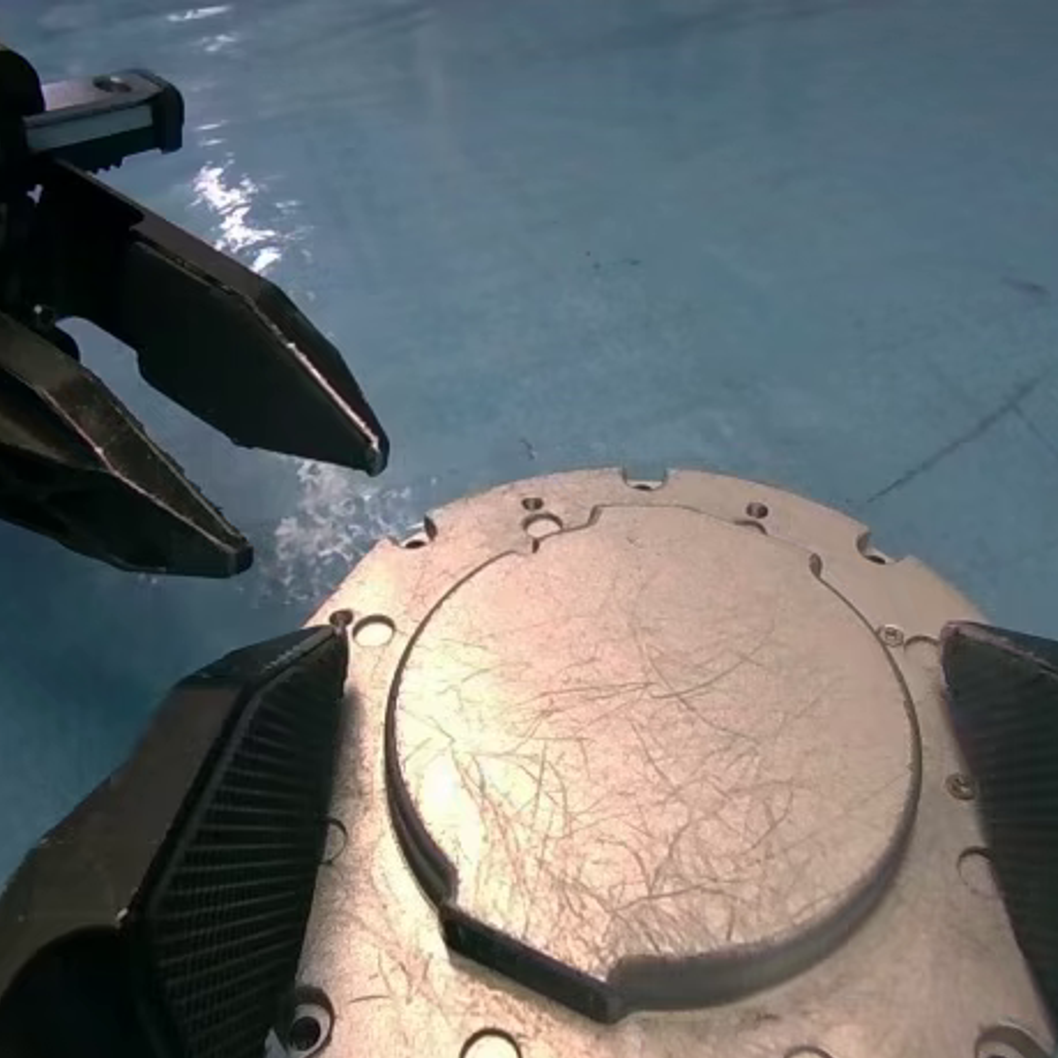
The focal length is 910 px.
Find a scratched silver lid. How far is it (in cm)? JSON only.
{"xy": [658, 847], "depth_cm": 8.2}
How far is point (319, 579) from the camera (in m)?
0.178
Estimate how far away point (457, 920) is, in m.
0.078
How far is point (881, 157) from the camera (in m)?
0.307
